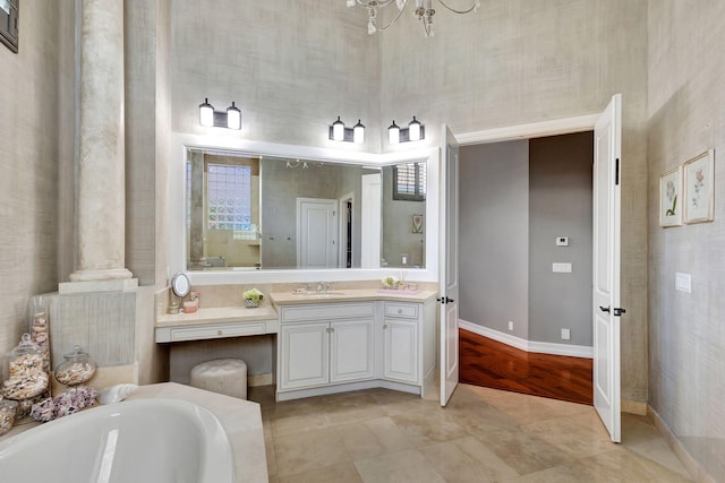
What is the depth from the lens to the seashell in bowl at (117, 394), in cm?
177.9
